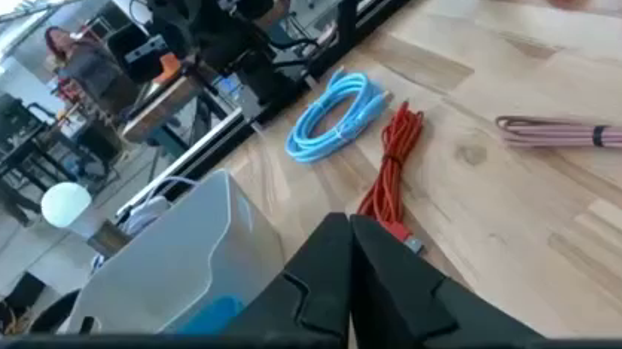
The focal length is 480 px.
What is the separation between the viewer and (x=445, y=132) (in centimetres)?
41.3

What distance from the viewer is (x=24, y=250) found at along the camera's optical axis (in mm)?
4821

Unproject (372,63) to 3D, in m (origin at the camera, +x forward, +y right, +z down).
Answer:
(0.642, 0.083, -0.150)

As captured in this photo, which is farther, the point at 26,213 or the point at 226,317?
the point at 26,213

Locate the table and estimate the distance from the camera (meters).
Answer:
[487,208], 0.319 meters

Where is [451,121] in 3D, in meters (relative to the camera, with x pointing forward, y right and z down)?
(0.421, 0.123, -0.047)

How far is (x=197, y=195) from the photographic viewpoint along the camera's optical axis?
0.48 meters

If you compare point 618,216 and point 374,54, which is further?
point 374,54

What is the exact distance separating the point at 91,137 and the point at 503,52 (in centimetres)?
542.7

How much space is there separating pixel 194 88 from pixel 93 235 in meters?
1.30

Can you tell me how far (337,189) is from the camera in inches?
18.46

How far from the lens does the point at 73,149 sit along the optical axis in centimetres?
511.6

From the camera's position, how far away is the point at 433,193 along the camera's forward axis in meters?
0.37

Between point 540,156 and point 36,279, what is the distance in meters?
4.96

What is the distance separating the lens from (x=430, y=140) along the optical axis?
42.1 cm

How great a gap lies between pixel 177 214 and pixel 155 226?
2.6 centimetres

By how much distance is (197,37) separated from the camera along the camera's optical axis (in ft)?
1.82

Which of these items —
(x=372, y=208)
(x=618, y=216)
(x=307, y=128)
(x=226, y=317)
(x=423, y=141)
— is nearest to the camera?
(x=618, y=216)
